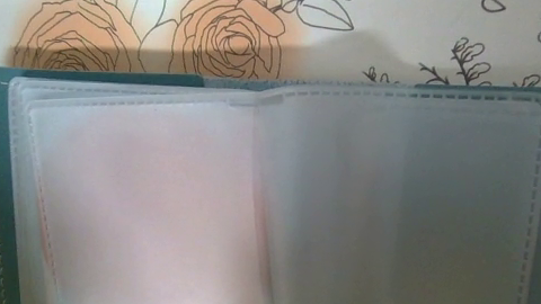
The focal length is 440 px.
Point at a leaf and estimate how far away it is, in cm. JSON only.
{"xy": [320, 12], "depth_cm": 8.6}
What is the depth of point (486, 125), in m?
0.072
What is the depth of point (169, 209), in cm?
8.8
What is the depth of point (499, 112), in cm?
7.2
